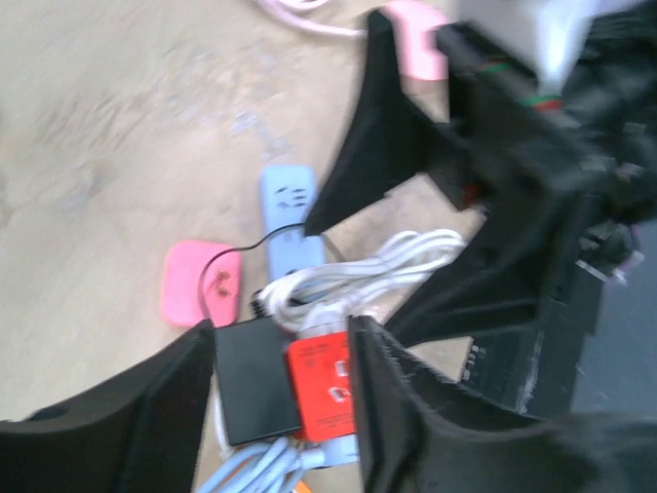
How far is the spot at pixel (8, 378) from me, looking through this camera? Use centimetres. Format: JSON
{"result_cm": 28.4}
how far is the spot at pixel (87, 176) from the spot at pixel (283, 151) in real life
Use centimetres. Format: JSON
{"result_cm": 16.6}
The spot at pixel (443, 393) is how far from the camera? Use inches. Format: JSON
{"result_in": 3.3}
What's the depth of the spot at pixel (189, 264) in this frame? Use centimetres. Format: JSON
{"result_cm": 33.1}
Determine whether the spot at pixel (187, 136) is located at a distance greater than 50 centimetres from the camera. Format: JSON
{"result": false}
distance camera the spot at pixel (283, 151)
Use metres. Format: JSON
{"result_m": 0.407}
